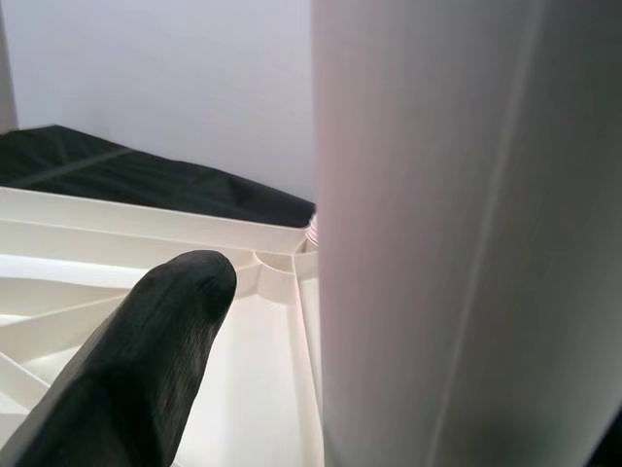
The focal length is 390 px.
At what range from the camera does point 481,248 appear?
98 millimetres

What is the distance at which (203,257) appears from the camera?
90 millimetres

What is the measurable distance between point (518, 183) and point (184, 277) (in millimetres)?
89

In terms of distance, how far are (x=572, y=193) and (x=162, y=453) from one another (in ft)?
0.317

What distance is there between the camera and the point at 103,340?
61 millimetres

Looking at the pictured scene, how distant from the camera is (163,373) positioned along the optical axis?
6.2 centimetres

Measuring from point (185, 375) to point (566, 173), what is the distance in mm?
90

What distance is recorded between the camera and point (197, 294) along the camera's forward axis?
0.078 m

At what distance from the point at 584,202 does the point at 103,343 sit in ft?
0.326

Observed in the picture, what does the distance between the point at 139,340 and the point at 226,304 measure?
3.1cm

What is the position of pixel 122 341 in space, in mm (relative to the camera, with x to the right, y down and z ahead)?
(-29, 17, 60)

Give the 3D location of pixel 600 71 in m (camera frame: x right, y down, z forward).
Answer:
(0.067, -0.037, 0.092)

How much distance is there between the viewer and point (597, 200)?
92mm

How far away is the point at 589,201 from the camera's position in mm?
88

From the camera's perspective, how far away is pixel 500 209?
0.105m

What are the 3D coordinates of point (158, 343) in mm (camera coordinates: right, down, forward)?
(-25, 18, 63)

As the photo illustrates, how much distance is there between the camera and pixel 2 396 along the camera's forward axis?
21.8cm
